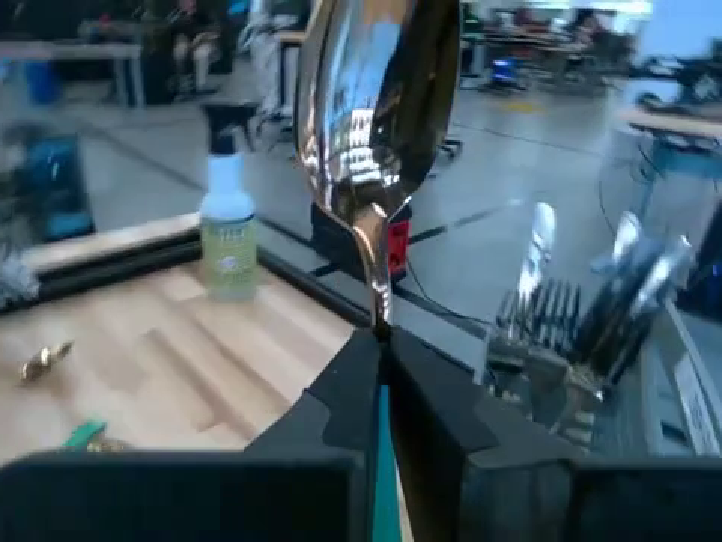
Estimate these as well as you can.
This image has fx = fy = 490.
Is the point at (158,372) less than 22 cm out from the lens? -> No
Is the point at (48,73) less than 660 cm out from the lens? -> Yes
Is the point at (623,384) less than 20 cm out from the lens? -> No
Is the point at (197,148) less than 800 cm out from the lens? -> Yes
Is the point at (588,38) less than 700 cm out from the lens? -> Yes
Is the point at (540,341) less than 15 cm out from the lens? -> No
